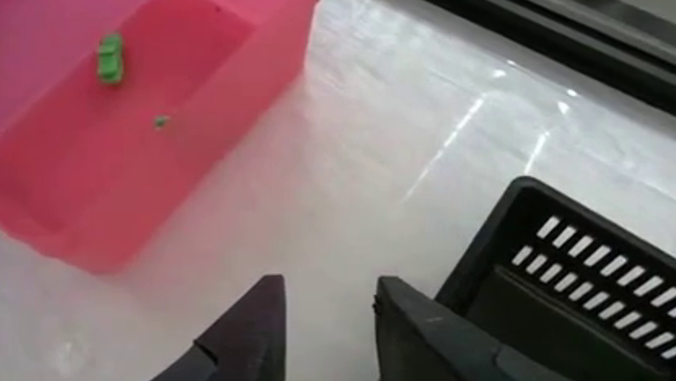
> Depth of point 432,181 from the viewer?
Approximately 0.271 m.
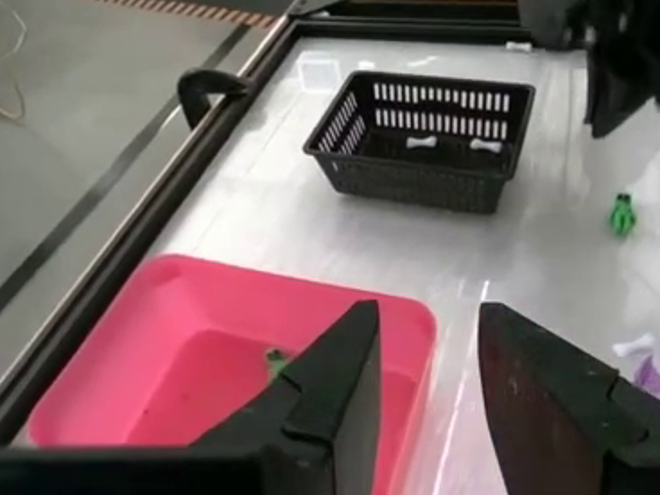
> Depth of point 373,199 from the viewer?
Approximately 0.460 m.
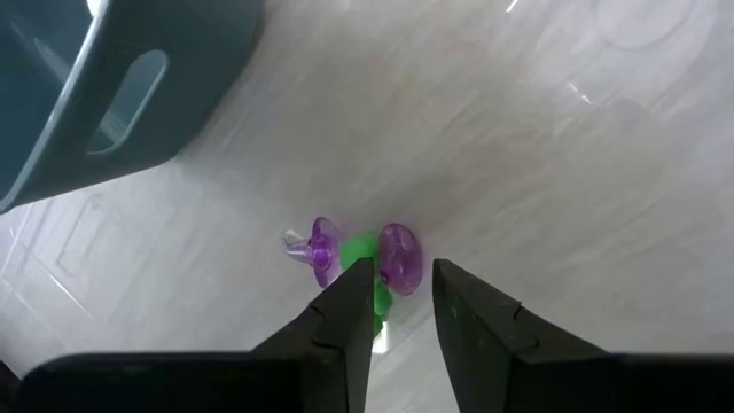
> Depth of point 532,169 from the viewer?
Approximately 0.108 m.
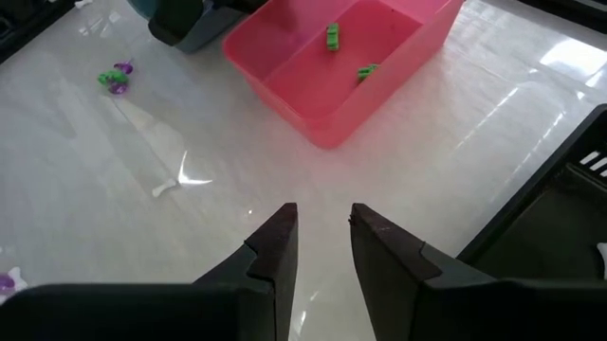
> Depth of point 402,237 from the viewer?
Approximately 0.079 m.
